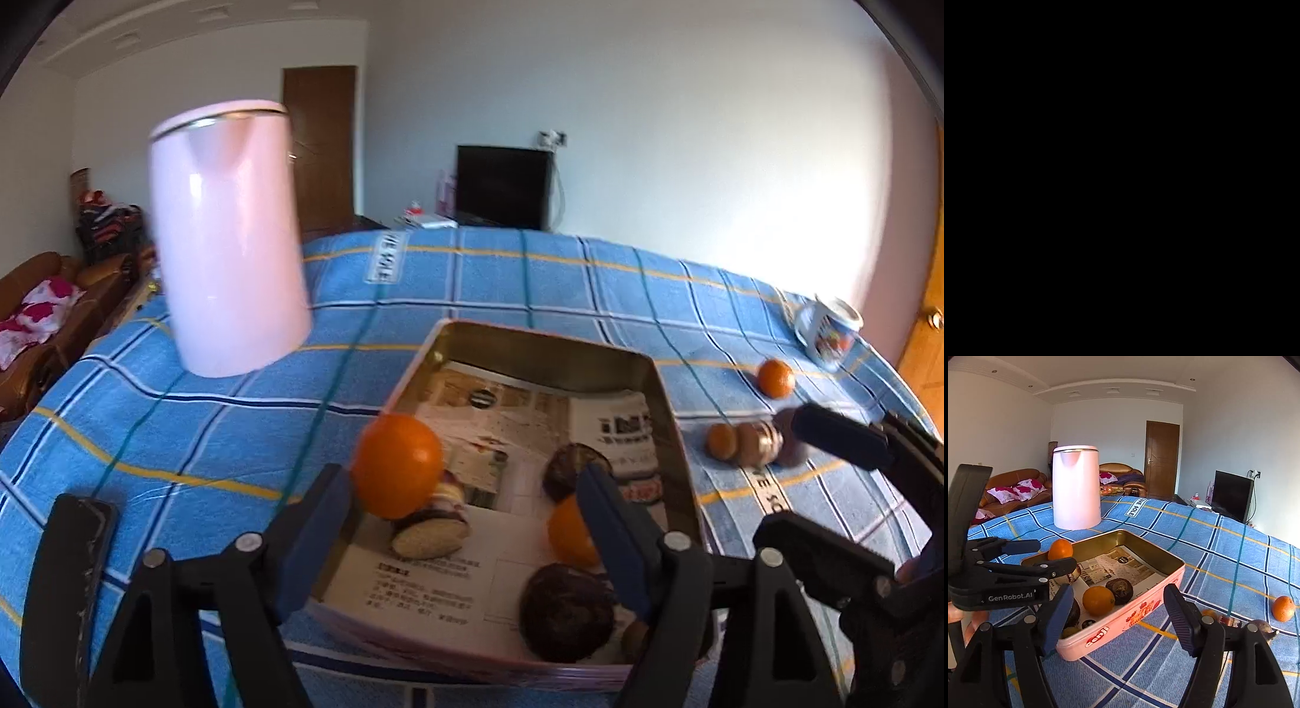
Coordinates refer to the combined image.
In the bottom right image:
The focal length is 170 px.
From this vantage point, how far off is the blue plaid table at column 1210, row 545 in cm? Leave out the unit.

35

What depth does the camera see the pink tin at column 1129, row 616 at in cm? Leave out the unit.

16

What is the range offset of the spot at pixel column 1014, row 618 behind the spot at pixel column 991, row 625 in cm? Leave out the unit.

10

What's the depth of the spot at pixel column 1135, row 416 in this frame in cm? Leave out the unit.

353

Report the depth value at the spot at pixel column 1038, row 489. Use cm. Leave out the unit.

255

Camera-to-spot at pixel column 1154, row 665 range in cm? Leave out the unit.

13

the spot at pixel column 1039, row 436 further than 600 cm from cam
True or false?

false

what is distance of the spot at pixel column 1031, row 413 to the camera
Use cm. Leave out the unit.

278

